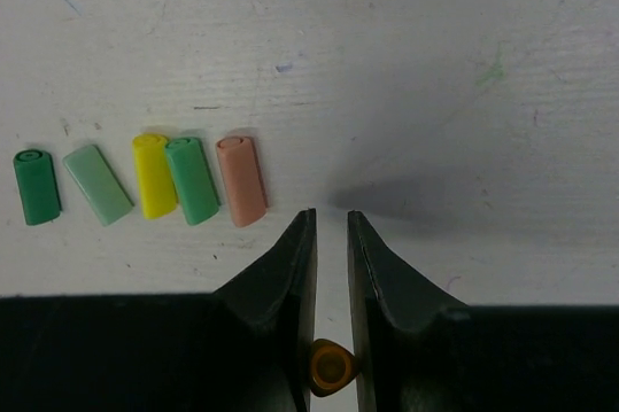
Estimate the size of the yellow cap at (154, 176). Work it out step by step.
Real span ≈ 3.1 cm
Opposite edges: (147, 133), (161, 214)
Apparent span = √((161 − 147)² + (214 − 133)²) = 82 px
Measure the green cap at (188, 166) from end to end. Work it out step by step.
Real span ≈ 3.1 cm
Opposite edges: (180, 137), (204, 219)
Apparent span = √((204 − 180)² + (219 − 137)²) = 85 px
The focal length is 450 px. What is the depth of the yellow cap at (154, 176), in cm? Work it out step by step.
Depth = focal length × real span / apparent span = 450 × 3.1 / 82 = 17.0 cm
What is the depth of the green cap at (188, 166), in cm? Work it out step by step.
Depth = focal length × real span / apparent span = 450 × 3.1 / 85 = 16.4 cm
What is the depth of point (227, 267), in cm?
18.7
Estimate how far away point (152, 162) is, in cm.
16.0
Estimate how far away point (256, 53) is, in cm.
14.1
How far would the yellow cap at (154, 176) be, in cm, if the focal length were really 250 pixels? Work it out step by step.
Depth = focal length × real span / apparent span = 250 × 3.1 / 82 = 9.5 cm
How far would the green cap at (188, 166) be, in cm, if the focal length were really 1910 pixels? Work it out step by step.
Depth = focal length × real span / apparent span = 1910 × 3.1 / 85 = 69.7 cm
